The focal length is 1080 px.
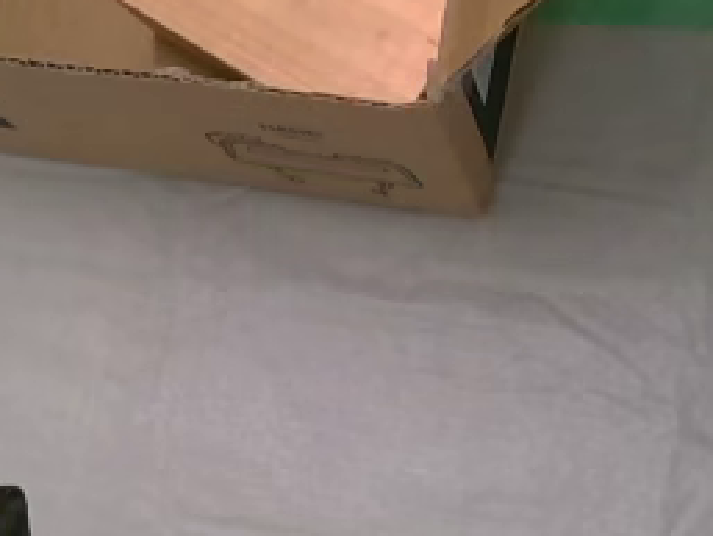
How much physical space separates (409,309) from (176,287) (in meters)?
0.08

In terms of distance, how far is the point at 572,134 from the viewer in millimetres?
334

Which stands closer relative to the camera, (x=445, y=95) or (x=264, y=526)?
(x=445, y=95)

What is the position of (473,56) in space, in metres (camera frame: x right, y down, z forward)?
(0.026, -0.047, 0.245)

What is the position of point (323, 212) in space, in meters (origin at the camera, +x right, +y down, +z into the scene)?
(-0.011, -0.017, 0.344)

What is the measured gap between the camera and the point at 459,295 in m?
0.33

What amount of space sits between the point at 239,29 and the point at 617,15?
117 millimetres

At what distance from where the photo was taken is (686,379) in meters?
0.31

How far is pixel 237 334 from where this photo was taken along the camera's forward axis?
34.0cm

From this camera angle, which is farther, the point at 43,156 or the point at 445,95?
the point at 43,156

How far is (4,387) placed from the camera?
1.152 ft

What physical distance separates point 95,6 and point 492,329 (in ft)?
0.59

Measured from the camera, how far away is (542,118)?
0.34 metres

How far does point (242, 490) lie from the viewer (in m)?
0.33

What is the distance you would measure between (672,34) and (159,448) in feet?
0.67

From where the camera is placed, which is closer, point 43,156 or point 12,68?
point 12,68

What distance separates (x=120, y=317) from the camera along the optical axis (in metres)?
0.35

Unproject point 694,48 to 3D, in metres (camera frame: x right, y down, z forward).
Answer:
(0.103, -0.066, 0.333)

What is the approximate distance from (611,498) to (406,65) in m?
0.14

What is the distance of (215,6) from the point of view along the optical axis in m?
0.33
